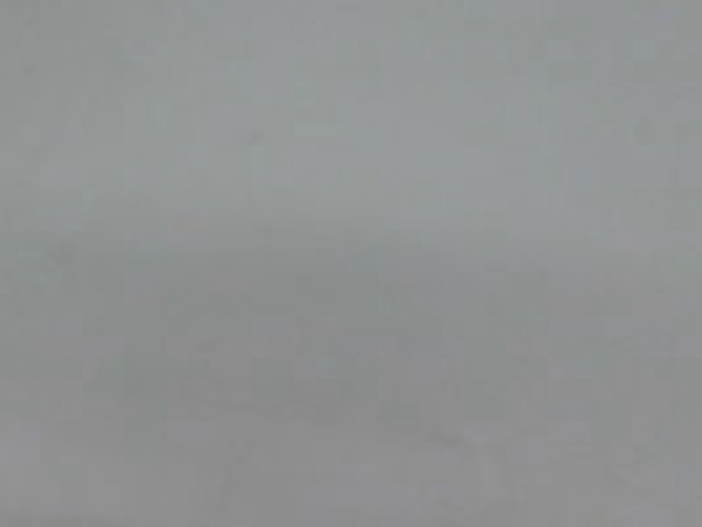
Quick one: depth of the spot at <682, 46>?
a. 0.049 m
b. 0.093 m
c. 0.177 m
-> c
Please compute the straight-line distance between the spot at <221, 244> and the spot at <157, 311>. Give it in m.
-> 0.012 m
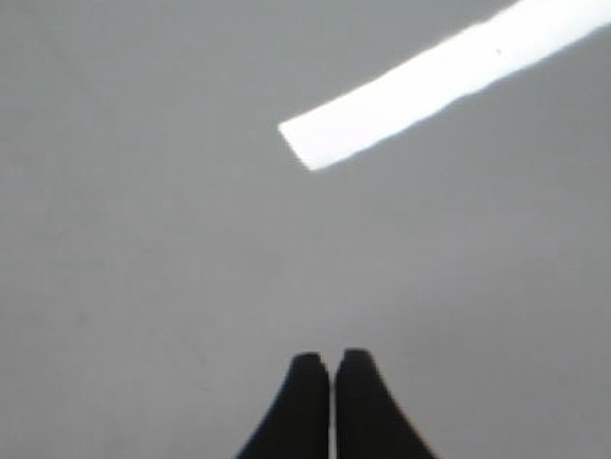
Quick one: depth of the spot at <501, 199>?
a. 0.214 m
b. 0.101 m
c. 0.963 m
d. 0.454 m
-> a
Please compute the straight-line distance between the spot at <501, 199> and the spot at <163, 241>.
a. 0.058 m
b. 0.114 m
-> b
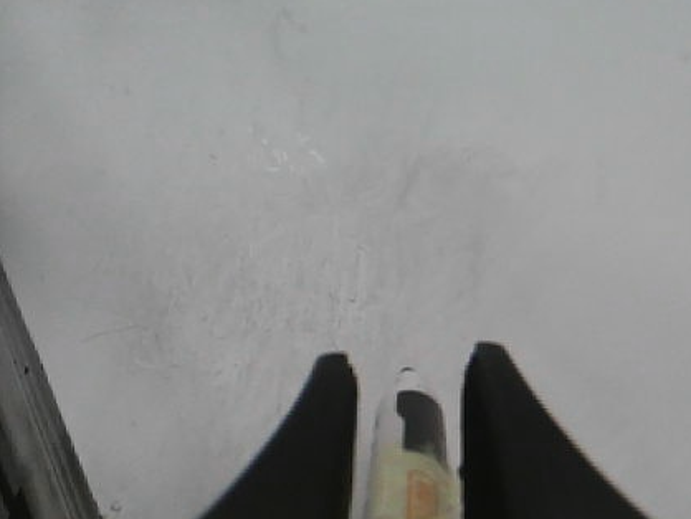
Quick one: depth of the spot at <161, 371>?
a. 0.288 m
b. 0.608 m
-> a
Please compute the straight-line distance between the spot at <425, 50> and the spot at <349, 425>.
a. 0.132 m
b. 0.226 m
c. 0.387 m
-> b
